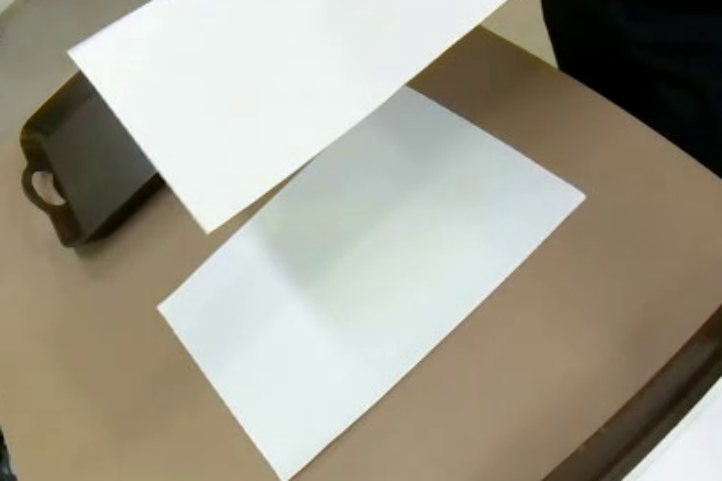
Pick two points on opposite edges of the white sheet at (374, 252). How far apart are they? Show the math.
Real span ≈ 29.4 cm
Edges: (221, 397), (495, 139)
Span in pixels = √((495 − 221)² + (397 − 139)²) = 376 px
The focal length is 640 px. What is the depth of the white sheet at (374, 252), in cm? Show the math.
Depth = focal length × real span ÷ span in pixels = 640 × 29.4 ÷ 376 = 50.0 cm
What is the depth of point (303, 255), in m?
0.504
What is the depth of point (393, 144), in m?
0.510
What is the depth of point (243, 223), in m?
0.546
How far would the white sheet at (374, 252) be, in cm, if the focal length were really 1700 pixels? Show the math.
Depth = focal length × real span ÷ span in pixels = 1700 × 29.4 ÷ 376 = 132.9 cm
